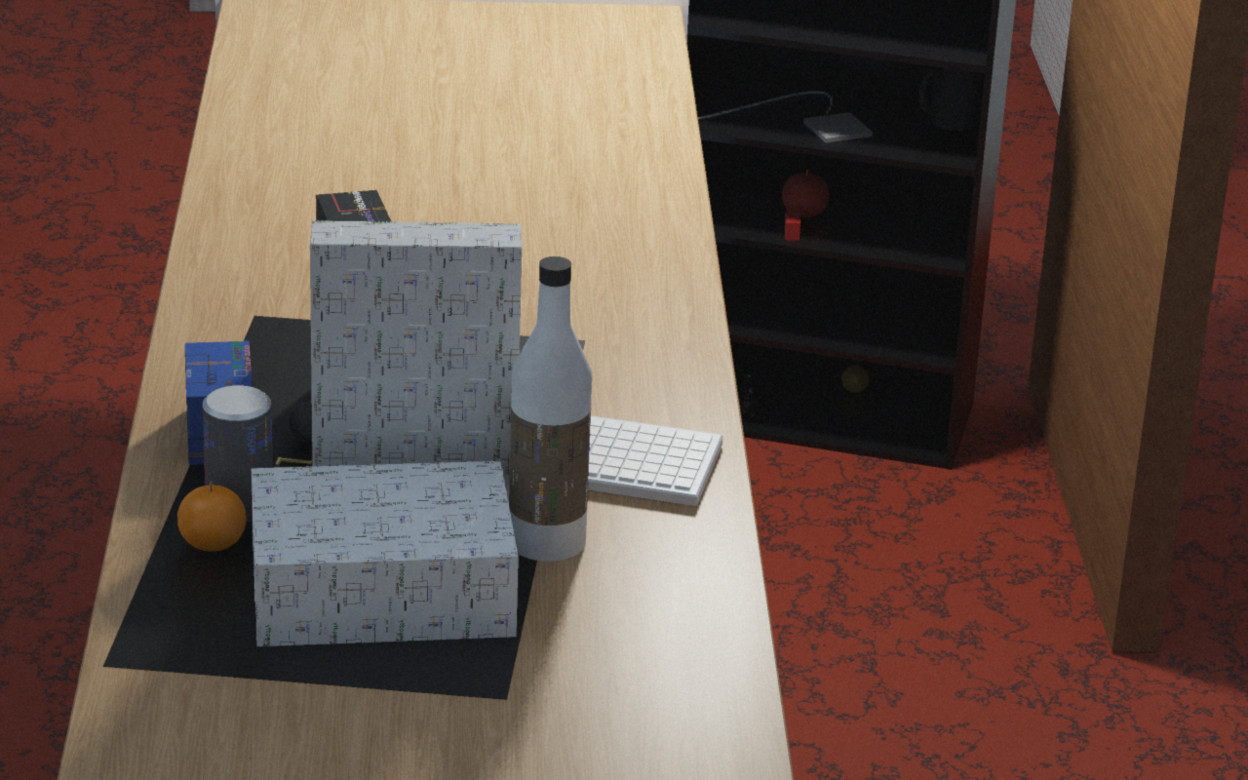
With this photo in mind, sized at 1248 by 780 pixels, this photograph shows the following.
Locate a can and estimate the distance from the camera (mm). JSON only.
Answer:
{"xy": [237, 439], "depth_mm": 2934}

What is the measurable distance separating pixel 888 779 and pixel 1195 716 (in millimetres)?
457

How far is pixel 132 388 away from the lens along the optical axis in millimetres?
4793

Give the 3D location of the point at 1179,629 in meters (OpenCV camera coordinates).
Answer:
(0.780, 0.336, 4.295)

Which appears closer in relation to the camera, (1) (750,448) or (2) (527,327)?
(2) (527,327)

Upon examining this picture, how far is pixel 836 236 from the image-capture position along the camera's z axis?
459.5cm

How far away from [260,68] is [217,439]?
1149 millimetres

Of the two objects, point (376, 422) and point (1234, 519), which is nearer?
point (376, 422)

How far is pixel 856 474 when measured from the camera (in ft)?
15.233

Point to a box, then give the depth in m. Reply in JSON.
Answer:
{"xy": [383, 553], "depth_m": 2.779}

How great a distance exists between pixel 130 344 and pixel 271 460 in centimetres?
199.9

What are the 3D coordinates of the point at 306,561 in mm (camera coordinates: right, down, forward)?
(-287, 155, 2762)

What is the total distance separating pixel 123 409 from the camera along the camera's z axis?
4.732m

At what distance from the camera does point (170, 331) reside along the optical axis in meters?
3.334

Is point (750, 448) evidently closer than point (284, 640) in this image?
No

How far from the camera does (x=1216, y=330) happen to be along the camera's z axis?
5.112 metres

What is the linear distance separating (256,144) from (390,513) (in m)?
1.049

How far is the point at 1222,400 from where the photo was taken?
16.061 ft

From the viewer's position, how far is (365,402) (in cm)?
293.4
